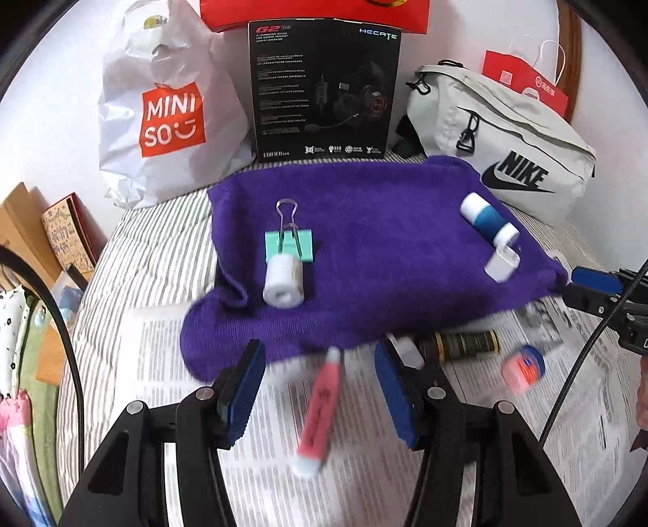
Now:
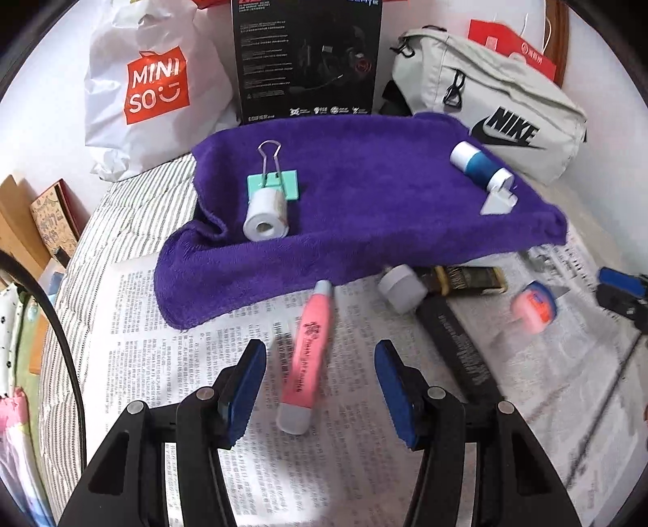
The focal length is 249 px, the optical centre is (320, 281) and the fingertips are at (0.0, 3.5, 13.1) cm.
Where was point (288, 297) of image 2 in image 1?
[303, 360]
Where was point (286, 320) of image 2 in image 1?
[300, 382]
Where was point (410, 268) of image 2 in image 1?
[412, 342]
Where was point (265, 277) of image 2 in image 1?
[283, 345]
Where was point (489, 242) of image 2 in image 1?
[490, 306]
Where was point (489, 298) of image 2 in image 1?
[482, 361]
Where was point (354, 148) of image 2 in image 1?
[368, 199]
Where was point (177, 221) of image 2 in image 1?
[195, 269]
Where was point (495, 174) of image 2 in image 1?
[501, 228]
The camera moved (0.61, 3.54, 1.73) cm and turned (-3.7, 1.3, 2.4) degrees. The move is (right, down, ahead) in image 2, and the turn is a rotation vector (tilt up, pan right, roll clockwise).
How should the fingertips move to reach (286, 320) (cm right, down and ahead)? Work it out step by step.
In image 1: (300, 382)
Lens distortion: too large to triangulate
Depth ≈ 14.6 cm
Right of the camera = (x - centre x) · depth / focal length = (286 - 320) · 14.6 / 249 = -2.0 cm
Down from the camera = (y - centre y) · depth / focal length = (320 - 281) · 14.6 / 249 = 2.3 cm
From the fingertips = (right, down, depth) - fingertips = (-2.0, 2.3, 14.6) - (0.0, 3.5, 13.1) = (-2.0, -1.2, 1.5) cm
Would closing now pinch that exact spot? no
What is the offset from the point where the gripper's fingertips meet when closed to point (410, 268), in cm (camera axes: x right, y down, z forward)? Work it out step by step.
In image 1: (412, 342)
Lens distortion: too large to triangulate
Depth ≈ 14.4 cm
Right of the camera ≈ 5.5 cm
Down from the camera ≈ -0.8 cm
From the fingertips = (right, down, depth) - fingertips = (5.5, -0.8, 14.4) - (0.0, 3.5, 13.1) = (5.5, -4.3, 1.3) cm
Would closing now pinch that exact spot? no
